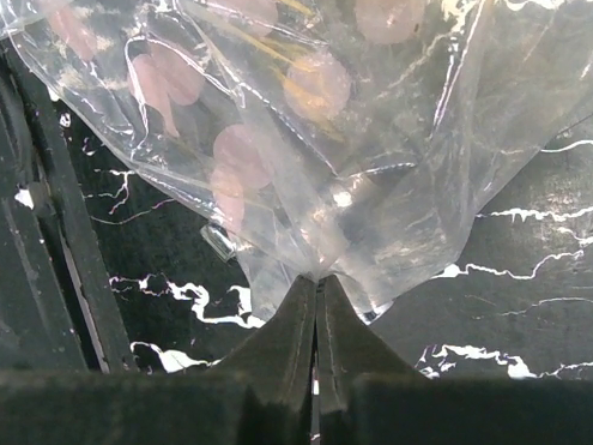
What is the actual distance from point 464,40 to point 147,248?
0.178 metres

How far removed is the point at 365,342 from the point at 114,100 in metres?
0.194

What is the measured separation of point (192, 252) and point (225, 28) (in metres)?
0.108

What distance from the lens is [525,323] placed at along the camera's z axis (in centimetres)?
22.0

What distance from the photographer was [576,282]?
20.9cm

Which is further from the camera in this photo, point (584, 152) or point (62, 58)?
point (62, 58)

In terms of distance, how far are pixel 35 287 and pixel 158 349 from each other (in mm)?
82

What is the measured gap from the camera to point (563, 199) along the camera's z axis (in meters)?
0.201

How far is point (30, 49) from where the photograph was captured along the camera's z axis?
0.823 feet

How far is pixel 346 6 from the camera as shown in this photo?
0.193m

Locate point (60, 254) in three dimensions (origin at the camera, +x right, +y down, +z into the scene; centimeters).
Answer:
(-12.9, 1.8, 29.1)

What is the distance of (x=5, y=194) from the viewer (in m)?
0.289

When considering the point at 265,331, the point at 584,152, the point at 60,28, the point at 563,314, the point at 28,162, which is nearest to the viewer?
the point at 265,331

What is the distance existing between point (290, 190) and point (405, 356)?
0.096 m

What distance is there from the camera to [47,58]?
0.249 metres

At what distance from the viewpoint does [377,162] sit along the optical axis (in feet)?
0.691

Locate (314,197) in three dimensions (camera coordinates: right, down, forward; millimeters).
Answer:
(8, -11, 220)

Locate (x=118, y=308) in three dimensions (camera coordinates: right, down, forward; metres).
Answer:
(-0.096, 0.047, 0.287)

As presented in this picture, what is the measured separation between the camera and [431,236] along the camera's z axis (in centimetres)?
21.8

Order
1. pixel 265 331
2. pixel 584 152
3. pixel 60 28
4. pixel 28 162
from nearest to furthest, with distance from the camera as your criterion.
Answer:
pixel 265 331, pixel 584 152, pixel 60 28, pixel 28 162

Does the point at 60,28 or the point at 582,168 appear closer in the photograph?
the point at 582,168

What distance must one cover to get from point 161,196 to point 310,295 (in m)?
0.153

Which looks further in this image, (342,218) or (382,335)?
(382,335)
